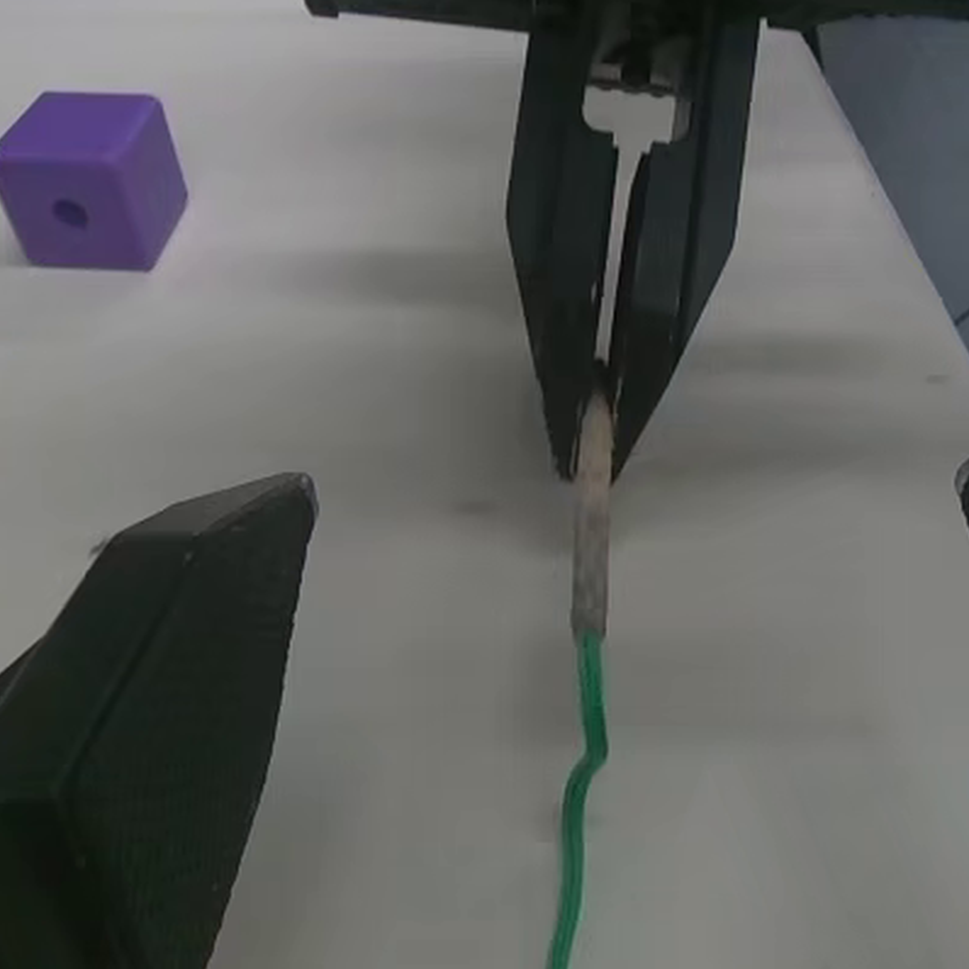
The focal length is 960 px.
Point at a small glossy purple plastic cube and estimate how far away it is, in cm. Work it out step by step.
Pixel: (83, 169)
Edges: (86, 93), (86, 266)
Size in pixels = 266 - 93 = 173 px
Actual size: about 3.8 cm
Depth = focal length * actual size / size in pixels = 960 * 3.8 / 173 = 21.1 cm
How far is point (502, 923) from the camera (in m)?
0.122
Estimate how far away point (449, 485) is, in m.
0.172
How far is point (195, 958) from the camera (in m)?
0.068
